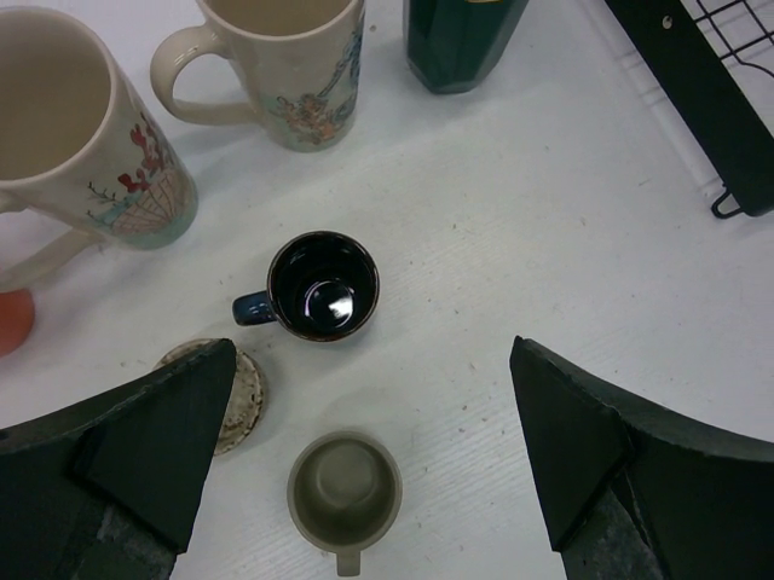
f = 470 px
Looking at the handle at 250,311, how wide is it? (Unit: inches) Answer: roughly 0.9 inches
I'd like the distance from the camera to the cream mug at 292,51. (Unit: inches) Answer: It's roughly 9.3 inches from the lens.
I want to know how far the handle at 250,311 is from the camera. (Unit: inches) Answer: Roughly 10.6 inches.
